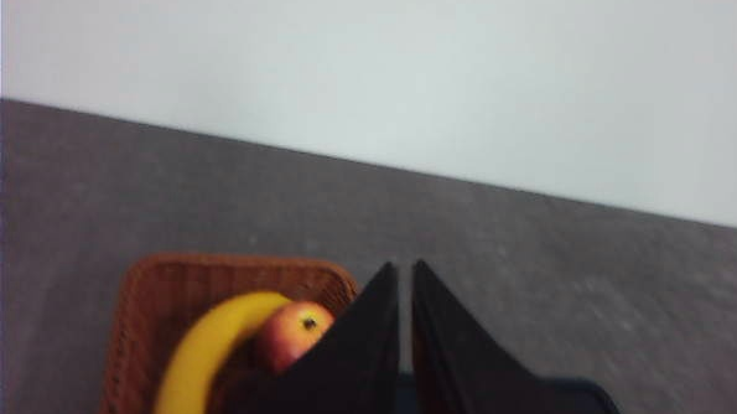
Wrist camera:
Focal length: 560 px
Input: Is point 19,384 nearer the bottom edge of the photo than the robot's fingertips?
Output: Yes.
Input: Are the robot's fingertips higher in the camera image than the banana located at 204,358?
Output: Yes.
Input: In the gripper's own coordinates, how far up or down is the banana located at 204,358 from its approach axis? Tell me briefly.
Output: A correction of 0.23 m down.
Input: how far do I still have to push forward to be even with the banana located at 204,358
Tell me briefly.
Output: 0.24 m.
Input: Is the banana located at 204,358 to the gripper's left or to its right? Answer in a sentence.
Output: For the banana located at 204,358, it's left.
